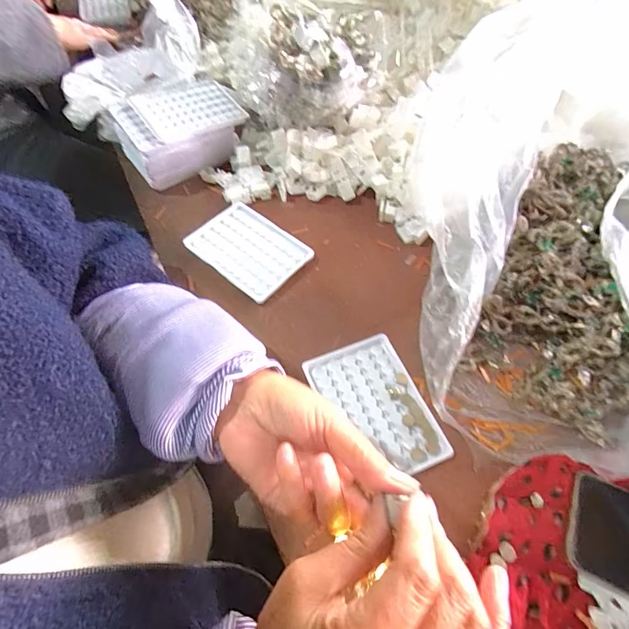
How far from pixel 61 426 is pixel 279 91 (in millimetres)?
469

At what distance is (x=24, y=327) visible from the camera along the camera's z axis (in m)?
0.19

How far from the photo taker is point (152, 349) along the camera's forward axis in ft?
0.83

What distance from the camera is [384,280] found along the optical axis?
16.99 inches

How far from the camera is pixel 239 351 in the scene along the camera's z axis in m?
0.26

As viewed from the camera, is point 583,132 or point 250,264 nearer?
point 250,264

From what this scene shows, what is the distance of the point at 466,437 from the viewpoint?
1.083 ft

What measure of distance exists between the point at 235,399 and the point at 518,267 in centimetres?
33.6

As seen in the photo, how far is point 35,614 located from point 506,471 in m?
0.33

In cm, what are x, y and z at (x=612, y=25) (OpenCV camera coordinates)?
(26.0, -25.1, 31.2)

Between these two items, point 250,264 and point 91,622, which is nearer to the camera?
point 91,622

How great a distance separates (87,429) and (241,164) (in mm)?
399

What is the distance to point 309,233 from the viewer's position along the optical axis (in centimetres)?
46.2

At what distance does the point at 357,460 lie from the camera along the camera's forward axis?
215mm

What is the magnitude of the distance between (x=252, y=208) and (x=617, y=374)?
444 millimetres

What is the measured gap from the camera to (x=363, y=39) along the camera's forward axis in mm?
480

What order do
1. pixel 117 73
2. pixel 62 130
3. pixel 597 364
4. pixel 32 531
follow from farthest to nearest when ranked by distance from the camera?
pixel 62 130
pixel 117 73
pixel 597 364
pixel 32 531

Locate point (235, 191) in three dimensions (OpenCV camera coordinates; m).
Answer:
(-0.105, -0.164, 0.478)

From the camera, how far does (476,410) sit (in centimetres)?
34.4

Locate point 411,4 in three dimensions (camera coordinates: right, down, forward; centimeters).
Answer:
(14.9, -47.7, 55.2)

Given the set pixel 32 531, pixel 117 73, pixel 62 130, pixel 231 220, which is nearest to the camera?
pixel 32 531

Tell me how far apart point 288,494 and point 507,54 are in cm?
43.1

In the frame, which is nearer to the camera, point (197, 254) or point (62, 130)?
point (197, 254)
